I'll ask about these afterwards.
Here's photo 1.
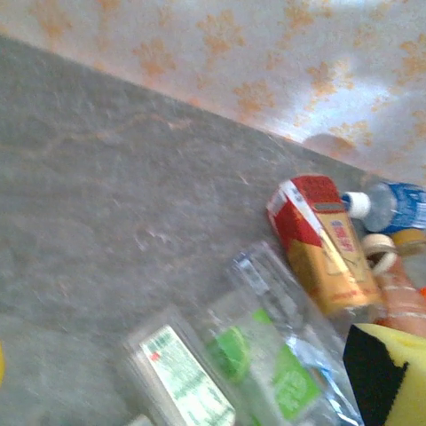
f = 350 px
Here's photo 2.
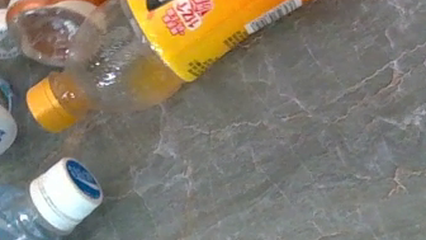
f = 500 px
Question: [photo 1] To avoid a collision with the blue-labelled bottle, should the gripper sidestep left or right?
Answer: left

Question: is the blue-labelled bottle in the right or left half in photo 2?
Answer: left

